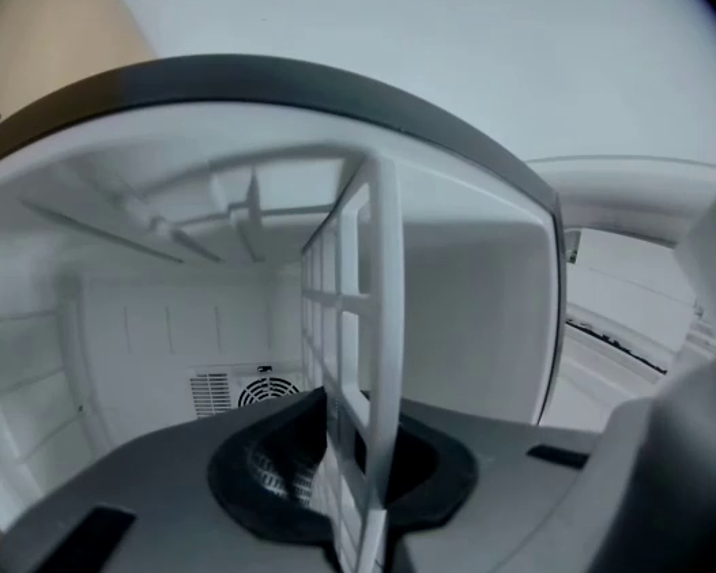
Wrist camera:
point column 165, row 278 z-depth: 7 in
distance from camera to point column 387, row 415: 2 in
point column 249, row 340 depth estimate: 10 in
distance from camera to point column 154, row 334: 7 in
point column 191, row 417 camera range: 7 in
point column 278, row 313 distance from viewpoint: 10 in
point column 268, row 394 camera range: 10 in
